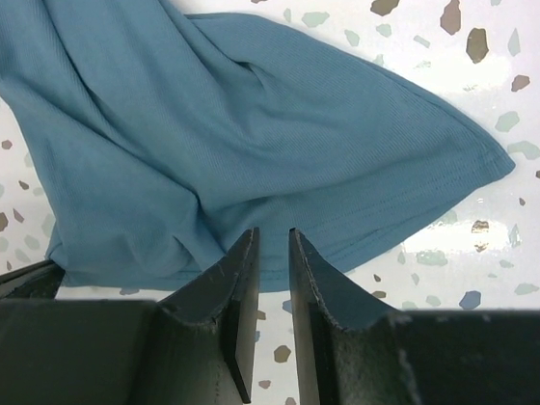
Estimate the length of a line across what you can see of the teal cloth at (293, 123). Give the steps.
Actual span ≈ 30.7 cm
Edge pixels: (18, 121), (477, 125)
Apparent span = √((477 − 18)² + (125 − 121)²) = 459 px
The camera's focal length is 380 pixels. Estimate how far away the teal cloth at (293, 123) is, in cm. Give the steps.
Distance = focal length × actual span / apparent span = 380 × 30.7 / 459 = 25.4 cm
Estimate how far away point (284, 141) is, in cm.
24.3
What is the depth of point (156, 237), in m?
0.264
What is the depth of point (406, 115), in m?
0.226
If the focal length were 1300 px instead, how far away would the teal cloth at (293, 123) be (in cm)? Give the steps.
Distance = focal length × actual span / apparent span = 1300 × 30.7 / 459 = 86.9 cm
